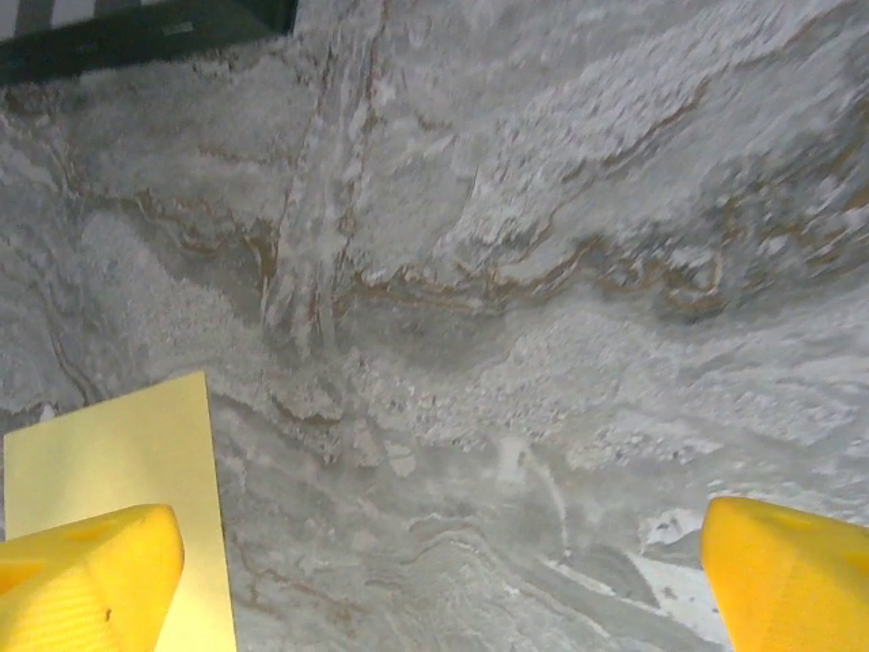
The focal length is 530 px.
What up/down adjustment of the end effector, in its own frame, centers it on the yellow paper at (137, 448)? Shift 0.111 m down.
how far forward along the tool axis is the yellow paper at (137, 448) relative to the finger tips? 0.162 m ahead.
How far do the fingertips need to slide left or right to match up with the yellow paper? Around 0.163 m to the left.
